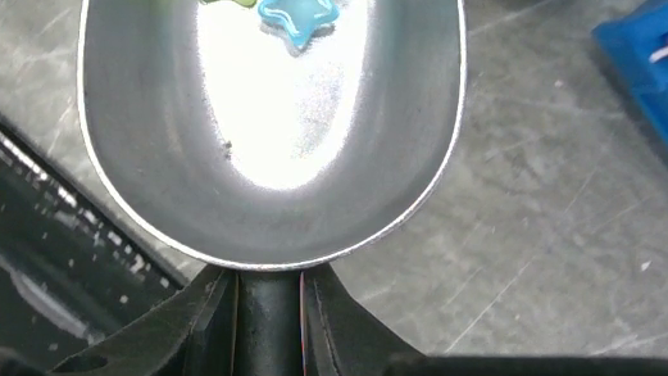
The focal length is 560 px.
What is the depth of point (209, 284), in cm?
11.1
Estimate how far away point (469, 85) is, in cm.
34.0
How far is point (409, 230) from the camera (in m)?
0.36
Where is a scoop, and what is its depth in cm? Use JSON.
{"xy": [269, 148], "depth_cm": 14.8}
